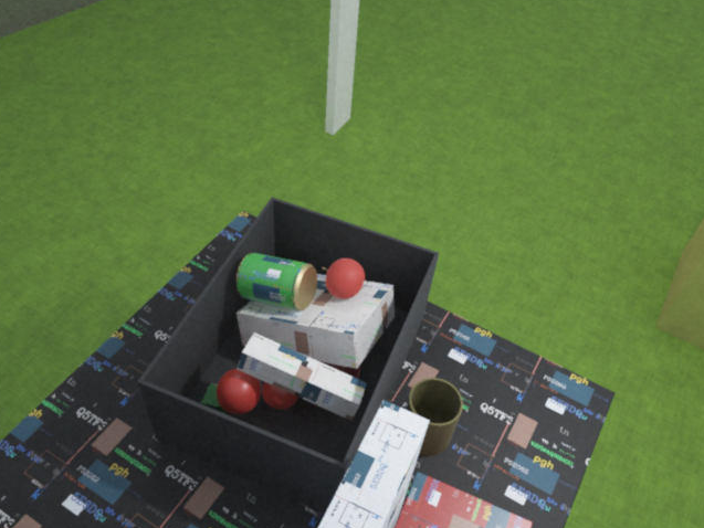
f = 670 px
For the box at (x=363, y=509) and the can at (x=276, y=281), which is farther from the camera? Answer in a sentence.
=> I'd go with the can.
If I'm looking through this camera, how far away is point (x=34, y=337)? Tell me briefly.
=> About 1899 millimeters from the camera.
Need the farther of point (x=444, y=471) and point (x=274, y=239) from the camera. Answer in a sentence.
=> Point (x=274, y=239) is the more distant one.
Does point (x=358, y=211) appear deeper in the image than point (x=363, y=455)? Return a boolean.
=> True
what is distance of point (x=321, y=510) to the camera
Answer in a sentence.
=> It's about 953 millimeters away.
